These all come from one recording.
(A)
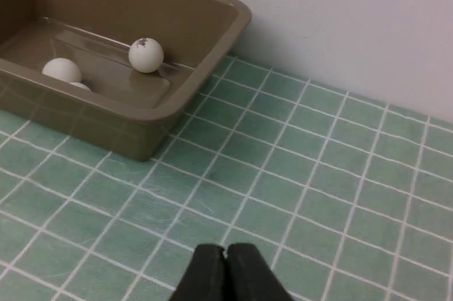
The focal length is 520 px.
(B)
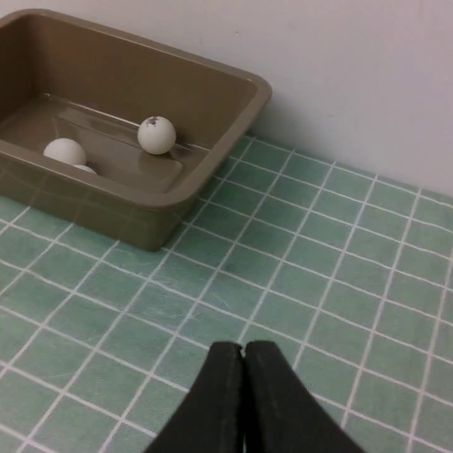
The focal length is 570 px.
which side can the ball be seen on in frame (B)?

left

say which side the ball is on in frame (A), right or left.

left

